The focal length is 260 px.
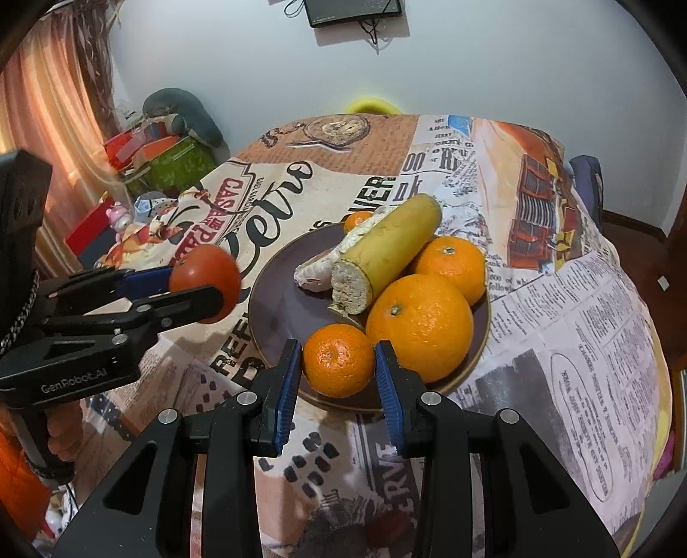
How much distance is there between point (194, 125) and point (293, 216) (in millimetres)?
1370

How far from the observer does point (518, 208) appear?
0.251m

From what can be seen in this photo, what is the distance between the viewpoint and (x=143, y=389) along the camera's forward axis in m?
0.190

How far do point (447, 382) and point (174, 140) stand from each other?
64.90 inches

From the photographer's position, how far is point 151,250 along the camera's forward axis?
31.2cm

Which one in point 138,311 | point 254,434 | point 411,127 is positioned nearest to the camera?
point 254,434

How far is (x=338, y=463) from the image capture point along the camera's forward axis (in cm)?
13.6

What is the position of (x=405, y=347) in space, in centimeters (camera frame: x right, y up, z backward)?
(3.7, -3.3, -13.3)

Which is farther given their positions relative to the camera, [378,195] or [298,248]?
[378,195]

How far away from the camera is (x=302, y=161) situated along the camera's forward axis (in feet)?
1.310

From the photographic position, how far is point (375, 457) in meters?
0.138

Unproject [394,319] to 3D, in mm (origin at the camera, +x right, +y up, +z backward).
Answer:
(32, -19, -141)

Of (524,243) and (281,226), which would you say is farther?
(281,226)

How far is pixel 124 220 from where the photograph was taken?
701 mm

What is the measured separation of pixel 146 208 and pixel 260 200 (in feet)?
1.518

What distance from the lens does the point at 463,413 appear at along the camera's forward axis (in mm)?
70

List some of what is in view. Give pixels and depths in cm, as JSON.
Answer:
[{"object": "mandarin", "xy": [338, 365], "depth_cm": 10.5}, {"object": "plate", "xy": [274, 309], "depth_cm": 21.3}, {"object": "banana", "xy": [389, 253], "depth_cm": 16.2}]

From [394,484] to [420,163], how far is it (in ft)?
1.278
